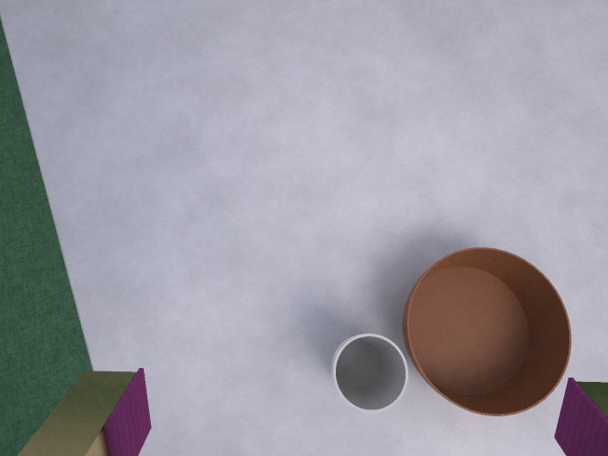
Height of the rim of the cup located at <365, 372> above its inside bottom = 65 millimeters
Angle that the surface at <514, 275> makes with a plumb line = 9°
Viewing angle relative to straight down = 13°
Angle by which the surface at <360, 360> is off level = 0°
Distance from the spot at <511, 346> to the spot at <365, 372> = 113 millimeters
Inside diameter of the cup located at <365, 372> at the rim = 43 millimeters
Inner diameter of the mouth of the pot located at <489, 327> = 107 millimeters
